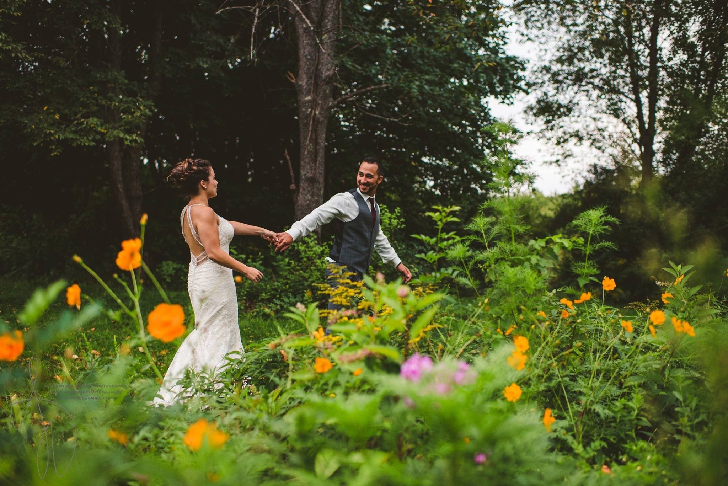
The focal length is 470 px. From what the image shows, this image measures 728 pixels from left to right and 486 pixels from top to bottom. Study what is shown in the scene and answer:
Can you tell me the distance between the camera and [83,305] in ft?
26.3

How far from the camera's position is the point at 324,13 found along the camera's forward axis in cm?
829

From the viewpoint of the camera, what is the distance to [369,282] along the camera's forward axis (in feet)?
4.99

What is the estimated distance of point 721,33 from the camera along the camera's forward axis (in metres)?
6.45

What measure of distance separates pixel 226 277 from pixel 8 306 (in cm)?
580

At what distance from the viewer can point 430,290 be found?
2.66 metres

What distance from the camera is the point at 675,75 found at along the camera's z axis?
1216 cm

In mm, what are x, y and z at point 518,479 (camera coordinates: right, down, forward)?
(421, 643, 1284)

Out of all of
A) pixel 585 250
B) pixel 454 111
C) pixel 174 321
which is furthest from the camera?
pixel 454 111

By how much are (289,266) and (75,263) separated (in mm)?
7377

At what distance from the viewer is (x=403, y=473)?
47.4 inches

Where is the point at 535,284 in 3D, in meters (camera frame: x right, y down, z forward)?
(0.83, 0.20, 2.28)

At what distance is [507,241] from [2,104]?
8.37 metres

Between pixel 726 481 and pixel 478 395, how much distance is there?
2.54 feet

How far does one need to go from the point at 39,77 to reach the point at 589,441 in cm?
930

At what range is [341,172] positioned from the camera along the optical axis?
12445 millimetres

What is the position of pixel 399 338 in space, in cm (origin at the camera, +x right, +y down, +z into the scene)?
(16, 43, 214)

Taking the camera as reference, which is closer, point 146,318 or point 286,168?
point 146,318

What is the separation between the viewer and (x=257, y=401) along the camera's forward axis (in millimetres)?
1655

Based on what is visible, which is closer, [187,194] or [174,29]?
[187,194]

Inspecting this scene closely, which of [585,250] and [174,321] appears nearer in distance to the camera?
[174,321]

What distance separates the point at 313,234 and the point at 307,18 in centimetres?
389

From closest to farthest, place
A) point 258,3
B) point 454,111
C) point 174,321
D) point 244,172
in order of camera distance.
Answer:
point 174,321
point 258,3
point 454,111
point 244,172
